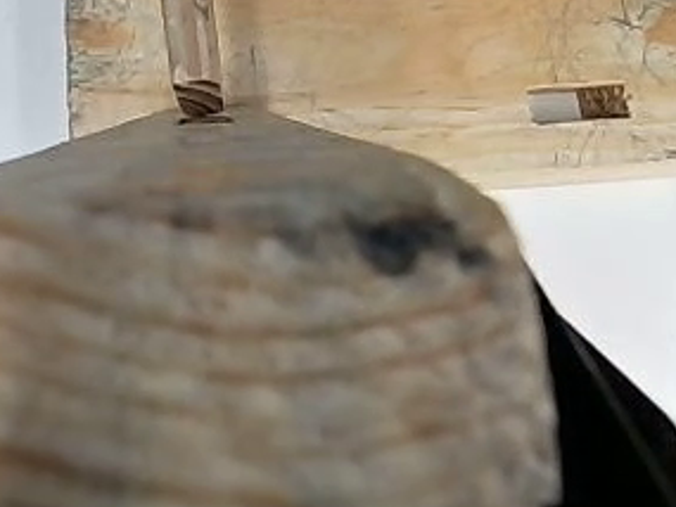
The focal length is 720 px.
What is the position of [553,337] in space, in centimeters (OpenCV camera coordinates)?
(1.9, 0.7, 7.2)

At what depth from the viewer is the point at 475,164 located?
25.2 centimetres

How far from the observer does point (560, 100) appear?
260 mm

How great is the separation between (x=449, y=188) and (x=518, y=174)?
19.7cm

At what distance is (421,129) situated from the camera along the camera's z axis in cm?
24.8

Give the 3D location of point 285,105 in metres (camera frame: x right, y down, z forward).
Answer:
(-0.017, -0.050, 0.239)

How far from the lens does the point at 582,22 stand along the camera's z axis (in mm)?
264

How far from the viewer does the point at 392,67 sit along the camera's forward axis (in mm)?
247

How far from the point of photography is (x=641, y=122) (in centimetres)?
26.9

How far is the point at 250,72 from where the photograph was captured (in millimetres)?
239

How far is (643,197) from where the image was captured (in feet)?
0.925

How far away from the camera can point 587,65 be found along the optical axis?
26.4cm

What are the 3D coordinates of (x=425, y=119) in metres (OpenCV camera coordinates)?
(0.029, -0.045, 0.248)
